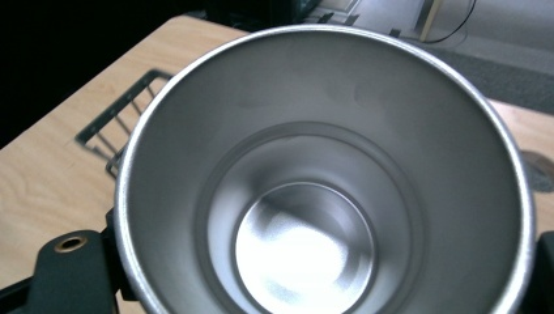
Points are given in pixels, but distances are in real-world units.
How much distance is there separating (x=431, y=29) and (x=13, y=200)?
1704 mm

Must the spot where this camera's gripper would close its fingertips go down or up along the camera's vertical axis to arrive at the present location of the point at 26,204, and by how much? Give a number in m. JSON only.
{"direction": "down", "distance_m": 0.046}

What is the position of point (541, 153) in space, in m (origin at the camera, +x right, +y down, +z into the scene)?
(0.270, -0.003, 0.288)

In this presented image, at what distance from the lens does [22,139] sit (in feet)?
1.20

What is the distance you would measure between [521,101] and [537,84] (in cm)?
13.8

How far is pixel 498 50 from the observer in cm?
131.9

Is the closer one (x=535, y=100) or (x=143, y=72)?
(x=143, y=72)

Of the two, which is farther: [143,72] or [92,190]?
[143,72]

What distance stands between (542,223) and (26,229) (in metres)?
0.49

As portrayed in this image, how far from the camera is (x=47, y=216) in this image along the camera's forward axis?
0.30 m

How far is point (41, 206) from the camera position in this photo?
0.997ft

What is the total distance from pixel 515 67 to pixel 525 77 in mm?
71

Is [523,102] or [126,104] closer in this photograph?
[126,104]

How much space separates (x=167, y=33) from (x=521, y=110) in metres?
0.51

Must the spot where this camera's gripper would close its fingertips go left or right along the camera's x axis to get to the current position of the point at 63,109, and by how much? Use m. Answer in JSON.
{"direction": "left", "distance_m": 0.304}

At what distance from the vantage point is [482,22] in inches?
53.62

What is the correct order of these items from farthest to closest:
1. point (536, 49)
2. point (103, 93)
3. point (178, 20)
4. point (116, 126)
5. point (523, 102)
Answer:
point (536, 49)
point (523, 102)
point (178, 20)
point (103, 93)
point (116, 126)

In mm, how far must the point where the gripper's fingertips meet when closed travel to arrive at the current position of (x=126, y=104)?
197

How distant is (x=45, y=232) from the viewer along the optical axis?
0.939 feet

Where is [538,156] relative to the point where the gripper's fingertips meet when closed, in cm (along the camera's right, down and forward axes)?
(26.0, -0.7, 17.7)

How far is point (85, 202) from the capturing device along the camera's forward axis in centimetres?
30.2

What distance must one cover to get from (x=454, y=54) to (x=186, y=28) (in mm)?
1333

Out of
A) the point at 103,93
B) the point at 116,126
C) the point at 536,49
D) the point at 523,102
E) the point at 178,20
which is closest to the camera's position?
the point at 116,126

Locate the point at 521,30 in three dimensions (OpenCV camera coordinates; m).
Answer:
(1.143, -0.586, 1.316)

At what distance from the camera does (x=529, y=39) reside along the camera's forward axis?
131.9 cm

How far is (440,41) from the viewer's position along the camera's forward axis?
1.39 meters

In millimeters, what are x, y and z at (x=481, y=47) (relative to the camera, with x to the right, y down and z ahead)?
(975, -518, 1341)
